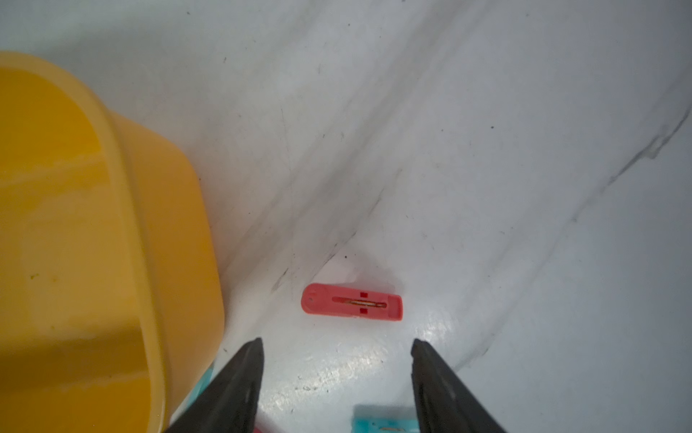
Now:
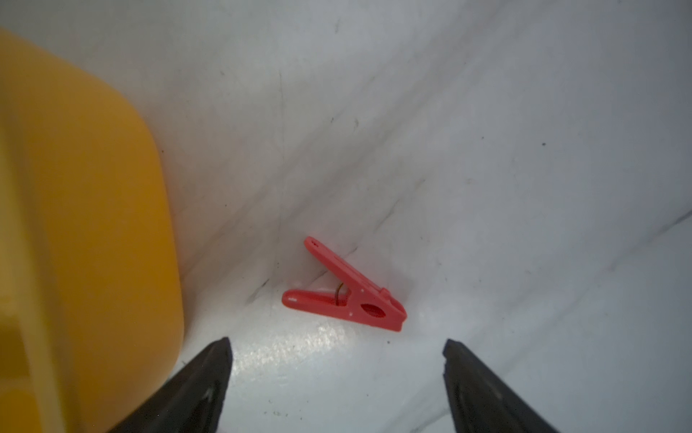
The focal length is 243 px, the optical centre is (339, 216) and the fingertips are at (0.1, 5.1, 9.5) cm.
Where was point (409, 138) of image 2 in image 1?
[385, 140]
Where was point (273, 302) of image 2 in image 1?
[293, 288]
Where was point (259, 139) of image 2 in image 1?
[270, 159]
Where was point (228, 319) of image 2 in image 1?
[258, 306]
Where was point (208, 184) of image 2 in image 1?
[235, 199]
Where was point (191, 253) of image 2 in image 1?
[226, 255]
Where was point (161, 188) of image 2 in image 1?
[201, 205]
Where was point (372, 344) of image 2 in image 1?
[378, 327]
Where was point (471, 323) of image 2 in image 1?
[461, 284]
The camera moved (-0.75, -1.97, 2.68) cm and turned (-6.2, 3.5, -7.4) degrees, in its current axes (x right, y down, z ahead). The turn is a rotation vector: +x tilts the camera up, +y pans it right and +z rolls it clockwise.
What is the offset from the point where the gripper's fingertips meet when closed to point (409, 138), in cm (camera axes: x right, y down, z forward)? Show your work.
Match in image 1: (385, 140)
Lens distortion: small
Corrected for the turn = (385, 140) rotated by (6.2, -3.5, 7.4) degrees = (383, 117)
Parallax in x = 383 − 409 = -26 px
Pixels from centre = 383 − 339 = 44 px
Depth = (focal length × move right − pixels from centre × move ahead) / parallax = (243 × (-0.75) − 44 × 2.68) / (-26) = (-182.25 − 117.92) / (-26) = -300.17 / (-26) = 11.5 cm
Right of the camera ≈ 3.4 cm
Down from the camera ≈ -3.4 cm
From the fingertips = (right, down, depth) − fingertips = (3.4, -3.4, 11.5) − (0.1, 5.1, 9.5) = (3.3, -8.5, 2.0) cm
Would closing now pinch that exact spot? no
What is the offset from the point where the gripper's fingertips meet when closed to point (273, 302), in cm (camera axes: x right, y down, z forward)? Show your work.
Match in image 1: (293, 288)
Lens distortion: small
Corrected for the turn = (293, 288) rotated by (6.2, -3.5, 7.4) degrees = (272, 254)
Parallax in y = 254 − 302 = -48 px
Pixels from centre = 254 − 216 = 38 px
Depth = (focal length × move down − pixels from centre × move ahead) / parallax = (243 × (-1.97) − 38 × 2.68) / (-48) = (-478.71 − 101.84) / (-48) = -580.55 / (-48) = 12.1 cm
Right of the camera ≈ -3.3 cm
Down from the camera ≈ 4.0 cm
From the fingertips = (right, down, depth) − fingertips = (-3.3, 4.0, 12.1) − (0.1, 5.1, 9.5) = (-3.4, -1.1, 2.6) cm
Would closing now pinch that exact spot? no
